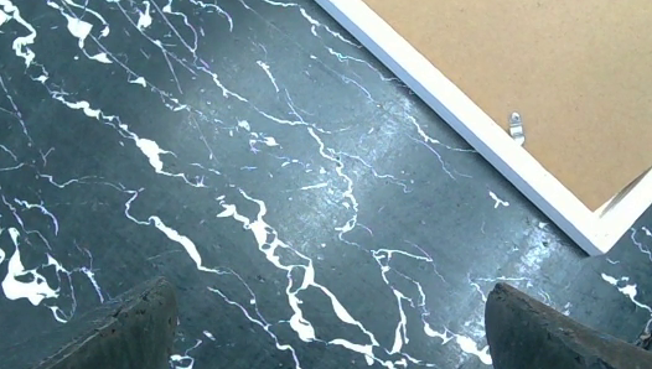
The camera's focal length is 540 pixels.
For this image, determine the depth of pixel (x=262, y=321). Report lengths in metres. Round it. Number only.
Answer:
0.36
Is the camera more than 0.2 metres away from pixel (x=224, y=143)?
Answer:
Yes
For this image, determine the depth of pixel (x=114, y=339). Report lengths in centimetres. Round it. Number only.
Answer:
11
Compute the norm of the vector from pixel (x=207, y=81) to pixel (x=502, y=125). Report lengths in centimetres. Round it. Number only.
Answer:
21
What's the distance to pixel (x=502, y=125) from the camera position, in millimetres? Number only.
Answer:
369
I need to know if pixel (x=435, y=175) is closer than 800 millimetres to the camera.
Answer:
Yes
